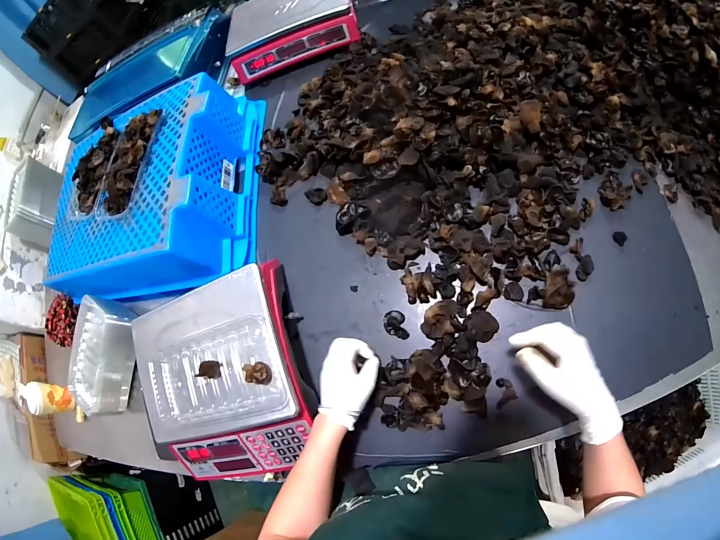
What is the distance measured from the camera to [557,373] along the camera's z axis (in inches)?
12.71

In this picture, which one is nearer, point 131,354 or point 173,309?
point 173,309

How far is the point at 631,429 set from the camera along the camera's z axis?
0.624 metres

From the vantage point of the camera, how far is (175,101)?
1.816 feet

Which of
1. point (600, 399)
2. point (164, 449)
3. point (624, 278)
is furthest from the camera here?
point (164, 449)

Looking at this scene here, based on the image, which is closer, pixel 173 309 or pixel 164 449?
pixel 173 309

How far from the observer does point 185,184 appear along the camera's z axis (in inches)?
19.17

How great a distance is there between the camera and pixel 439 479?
309mm

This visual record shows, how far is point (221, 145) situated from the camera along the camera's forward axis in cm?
60.3

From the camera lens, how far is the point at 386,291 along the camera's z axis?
537 millimetres

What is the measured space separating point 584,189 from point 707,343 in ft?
1.183

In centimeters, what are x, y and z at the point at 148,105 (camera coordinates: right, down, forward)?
(-45.7, -33.7, 58.4)

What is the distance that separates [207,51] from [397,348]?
2.551 feet

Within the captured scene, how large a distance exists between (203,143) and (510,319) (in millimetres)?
592

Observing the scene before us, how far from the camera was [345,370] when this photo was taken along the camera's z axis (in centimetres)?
45.3

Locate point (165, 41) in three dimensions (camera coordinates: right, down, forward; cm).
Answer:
(-51.1, -55.9, 64.3)

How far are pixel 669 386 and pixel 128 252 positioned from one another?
0.898 metres

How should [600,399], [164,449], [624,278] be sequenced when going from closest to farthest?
[600,399] → [624,278] → [164,449]

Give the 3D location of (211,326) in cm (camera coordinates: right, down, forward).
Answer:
(-22.1, 8.4, 48.1)

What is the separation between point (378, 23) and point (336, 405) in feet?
2.560

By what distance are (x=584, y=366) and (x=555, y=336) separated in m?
0.050

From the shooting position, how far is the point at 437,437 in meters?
0.465

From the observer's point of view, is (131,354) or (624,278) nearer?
(624,278)
